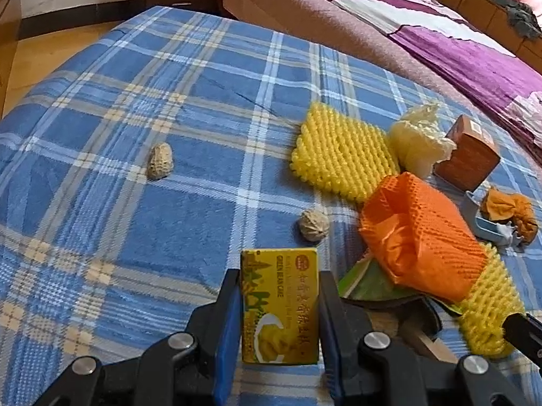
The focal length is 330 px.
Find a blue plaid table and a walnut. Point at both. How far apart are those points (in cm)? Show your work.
Blue plaid table: pixel (85, 142), depth ≈ 18.4 cm
Walnut: pixel (314, 224), depth ≈ 18.2 cm
Offset in the image plane ≈ 15.5 cm
Depth offset = 18.4 − 18.2 = 0.2 cm
Straight-line distance = √(offset in the image plane² + depth offset²) = √(15.5² + 0.2²) = 15.5 cm
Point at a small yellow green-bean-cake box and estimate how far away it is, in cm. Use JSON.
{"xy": [280, 305], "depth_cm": 10.5}
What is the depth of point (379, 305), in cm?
14.8
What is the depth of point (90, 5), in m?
1.35
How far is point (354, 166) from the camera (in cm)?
22.3
